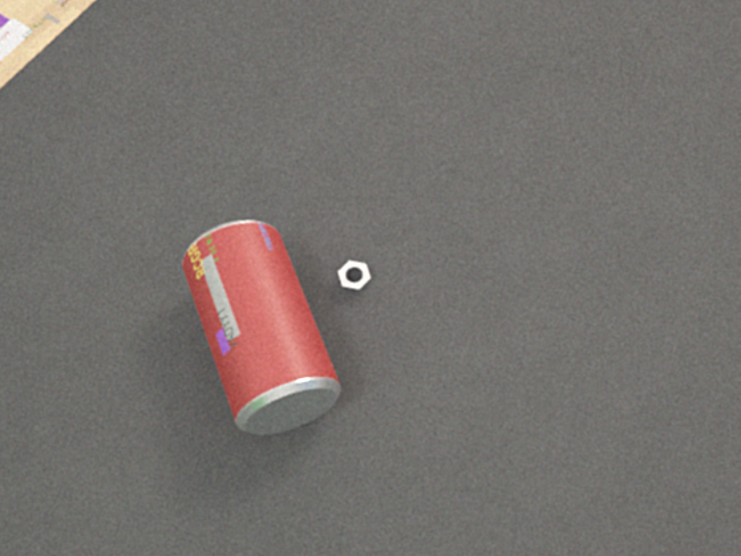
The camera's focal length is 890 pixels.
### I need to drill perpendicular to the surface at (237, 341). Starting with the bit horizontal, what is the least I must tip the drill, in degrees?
62 deg

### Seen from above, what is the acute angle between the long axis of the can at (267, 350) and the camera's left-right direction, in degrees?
69 deg

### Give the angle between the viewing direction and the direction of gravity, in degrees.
28 deg

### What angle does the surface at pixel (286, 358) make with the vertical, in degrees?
76 deg

